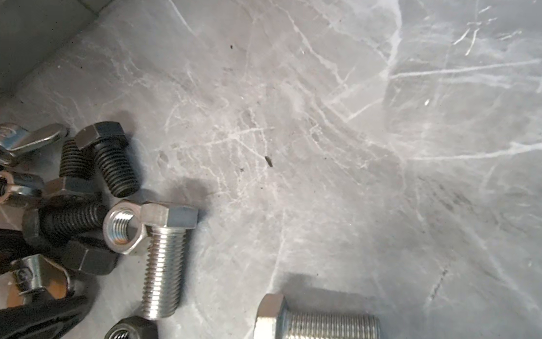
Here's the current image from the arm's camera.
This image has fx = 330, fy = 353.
Report the depth value at the lone silver bolt at (317, 333).
Answer:
0.122 meters
What's the camera depth reading for the spot at (274, 219)?
Answer:
0.157 meters
closer one? the spot at (153, 81) / the spot at (453, 8)
Answer:
the spot at (453, 8)
Is the spot at (445, 160) out past 0.2 meters from the camera?
Answer:
no
